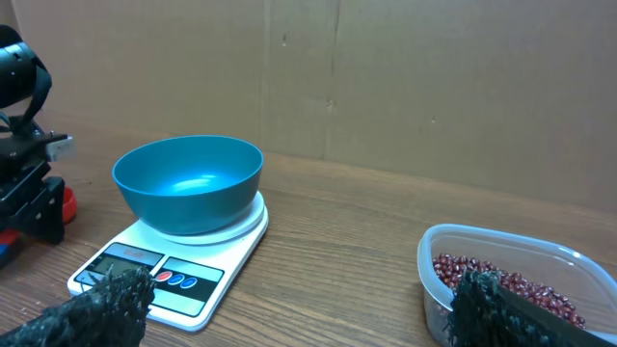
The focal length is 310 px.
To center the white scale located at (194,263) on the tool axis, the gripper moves 12.0 centimeters to the left and 15.4 centimeters down.
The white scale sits 33.0 centimeters from the camera.
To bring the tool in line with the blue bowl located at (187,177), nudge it left.
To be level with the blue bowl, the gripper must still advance 32.8 centimeters.
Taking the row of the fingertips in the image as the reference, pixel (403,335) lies below it.
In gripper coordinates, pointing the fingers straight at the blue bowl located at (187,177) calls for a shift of 17.1 centimeters to the left and 12.1 centimeters down.
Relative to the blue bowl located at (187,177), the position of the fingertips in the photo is lower.
